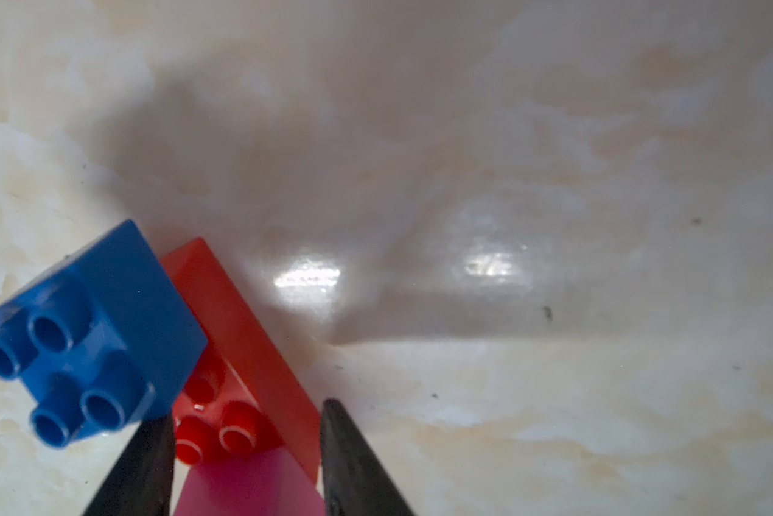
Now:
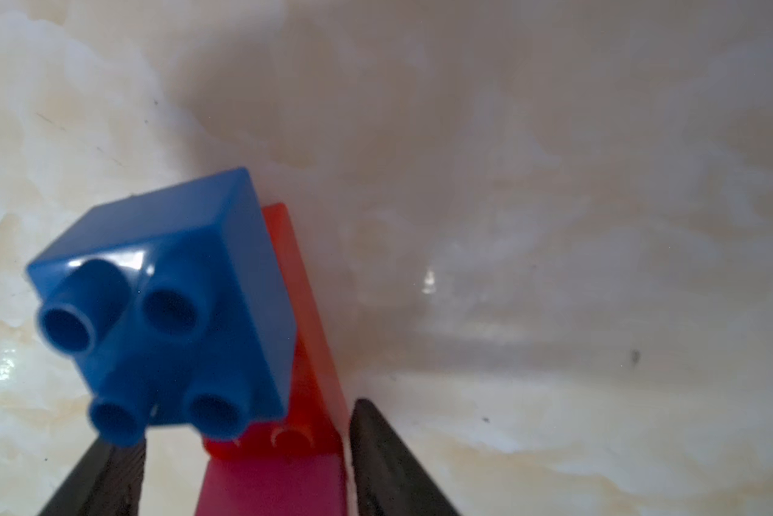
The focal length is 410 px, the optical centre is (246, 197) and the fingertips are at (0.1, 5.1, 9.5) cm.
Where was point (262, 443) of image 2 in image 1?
[217, 445]
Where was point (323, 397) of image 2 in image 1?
[257, 397]
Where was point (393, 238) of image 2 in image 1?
[294, 240]
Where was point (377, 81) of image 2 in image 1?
[238, 113]
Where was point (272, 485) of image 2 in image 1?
[232, 483]
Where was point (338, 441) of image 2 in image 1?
[279, 436]
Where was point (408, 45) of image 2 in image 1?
[253, 80]
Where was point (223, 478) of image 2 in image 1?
[197, 481]
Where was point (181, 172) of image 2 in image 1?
[115, 217]
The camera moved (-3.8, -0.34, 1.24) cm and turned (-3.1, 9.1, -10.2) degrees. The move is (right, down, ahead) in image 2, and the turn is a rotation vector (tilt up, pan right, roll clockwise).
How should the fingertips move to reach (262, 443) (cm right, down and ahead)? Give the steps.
In image 1: (217, 445)
Lens distortion: small
Corrected for the turn = (217, 445) rotated by (3.1, -9.1, 10.2) degrees = (110, 408)
Disparity in x = 110 − 262 = -152 px
Pixels from centre = 110 − 246 = -136 px
Depth = (focal length × move right − pixels from centre × move ahead) / disparity = (410 × (-3.8) − (-136) × 1.24) / (-152) = (-1558 − (-168.64)) / (-152) = -1389.36 / (-152) = 9.1 cm
Right of the camera ≈ 0.4 cm
Down from the camera ≈ 5.1 cm
Offset = (right, down, depth) − fingertips = (0.4, 5.1, 9.1) − (0.1, 5.1, 9.5) = (0.3, 0.0, -0.4) cm
Would the fingertips close on that exact spot? yes
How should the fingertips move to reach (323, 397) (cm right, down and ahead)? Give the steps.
In image 1: (257, 397)
Lens distortion: small
Corrected for the turn = (257, 397) rotated by (3.1, -9.1, 10.2) degrees = (159, 366)
Disparity in x = 159 − 323 = -164 px
Pixels from centre = 159 − 246 = -87 px
Depth = (focal length × move right − pixels from centre × move ahead) / disparity = (410 × (-3.8) − (-87) × 1.24) / (-164) = (-1558 − (-107.88)) / (-164) = -1450.12 / (-164) = 8.8 cm
Right of the camera ≈ 1.7 cm
Down from the camera ≈ 4.0 cm
Offset = (right, down, depth) − fingertips = (1.7, 4.0, 8.8) − (0.1, 5.1, 9.5) = (1.6, -1.1, -0.7) cm
Would the fingertips close on that exact spot? maybe
